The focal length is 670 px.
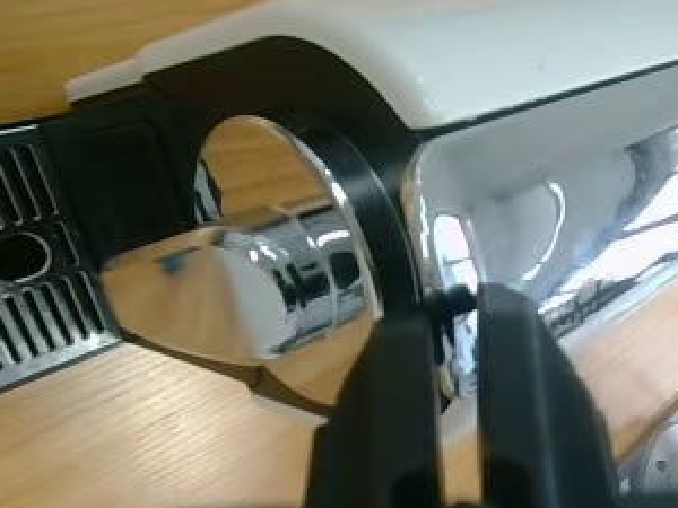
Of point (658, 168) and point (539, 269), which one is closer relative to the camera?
point (539, 269)

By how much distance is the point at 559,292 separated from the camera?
0.143 m

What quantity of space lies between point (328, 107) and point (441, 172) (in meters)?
0.029

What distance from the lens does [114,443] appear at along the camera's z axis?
11.95 inches

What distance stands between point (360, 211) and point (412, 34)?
0.035 meters

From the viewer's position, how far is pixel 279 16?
142mm

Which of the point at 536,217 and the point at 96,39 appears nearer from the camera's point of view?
the point at 536,217

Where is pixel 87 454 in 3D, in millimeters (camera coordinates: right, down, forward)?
(-107, 87, 296)

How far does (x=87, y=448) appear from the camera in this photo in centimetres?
29.6

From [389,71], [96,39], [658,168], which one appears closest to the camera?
[389,71]

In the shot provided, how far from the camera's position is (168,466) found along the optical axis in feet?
1.049

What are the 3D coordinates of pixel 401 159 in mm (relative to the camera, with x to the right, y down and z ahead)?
(11, -17, 125)

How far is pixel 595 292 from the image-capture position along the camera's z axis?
0.151 m

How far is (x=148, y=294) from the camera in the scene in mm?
150

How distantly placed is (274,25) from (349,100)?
2.4cm

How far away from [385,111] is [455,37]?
0.080 feet

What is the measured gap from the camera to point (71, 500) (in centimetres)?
29.3

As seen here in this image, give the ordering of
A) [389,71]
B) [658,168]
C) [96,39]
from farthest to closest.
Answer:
1. [96,39]
2. [658,168]
3. [389,71]

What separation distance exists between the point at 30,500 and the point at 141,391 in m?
0.060

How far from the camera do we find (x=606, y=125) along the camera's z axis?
0.148 m

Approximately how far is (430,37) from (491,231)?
39mm

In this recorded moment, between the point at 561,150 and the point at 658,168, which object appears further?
the point at 658,168

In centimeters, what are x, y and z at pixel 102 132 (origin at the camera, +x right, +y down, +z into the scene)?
(-6.9, -3.5, 21.9)
